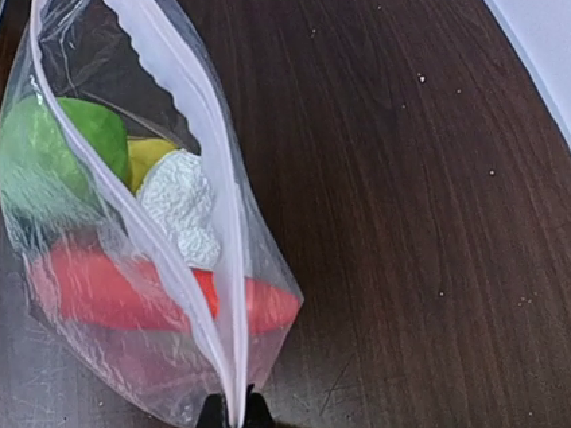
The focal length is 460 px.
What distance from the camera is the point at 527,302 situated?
409mm

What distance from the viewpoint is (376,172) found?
17.67 inches

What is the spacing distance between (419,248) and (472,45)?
0.312m

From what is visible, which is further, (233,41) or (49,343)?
(233,41)

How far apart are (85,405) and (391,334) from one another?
0.264m

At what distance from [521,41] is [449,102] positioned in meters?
0.208

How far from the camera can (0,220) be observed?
381 millimetres

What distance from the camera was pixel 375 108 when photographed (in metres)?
0.483

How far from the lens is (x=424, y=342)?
0.384 meters

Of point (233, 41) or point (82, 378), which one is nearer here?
point (82, 378)

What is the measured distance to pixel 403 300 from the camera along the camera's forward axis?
398mm

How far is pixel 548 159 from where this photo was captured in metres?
0.486

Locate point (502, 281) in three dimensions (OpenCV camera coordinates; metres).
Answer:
(0.215, 0.070, 0.416)

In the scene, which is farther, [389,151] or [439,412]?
[389,151]

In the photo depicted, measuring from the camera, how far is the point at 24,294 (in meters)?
0.356

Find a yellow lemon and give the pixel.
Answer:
(150,158)

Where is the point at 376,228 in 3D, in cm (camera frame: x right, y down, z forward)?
(8.5, 1.4, 42.4)

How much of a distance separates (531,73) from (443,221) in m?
0.288

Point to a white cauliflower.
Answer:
[182, 203]
